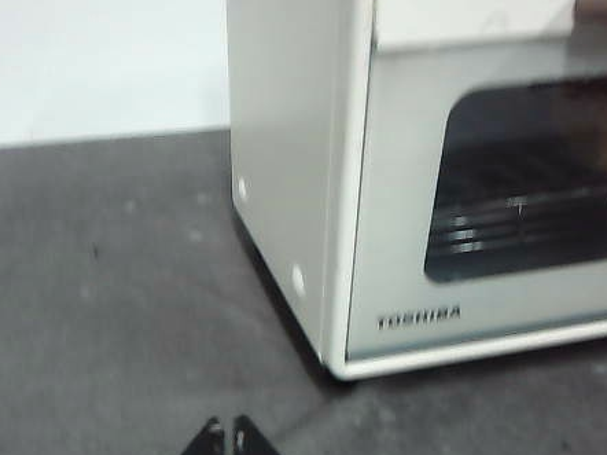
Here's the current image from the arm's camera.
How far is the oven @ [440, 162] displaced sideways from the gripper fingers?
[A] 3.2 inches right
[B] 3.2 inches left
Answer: A
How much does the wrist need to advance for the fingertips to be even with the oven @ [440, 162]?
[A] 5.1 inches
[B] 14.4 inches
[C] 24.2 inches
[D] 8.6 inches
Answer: A
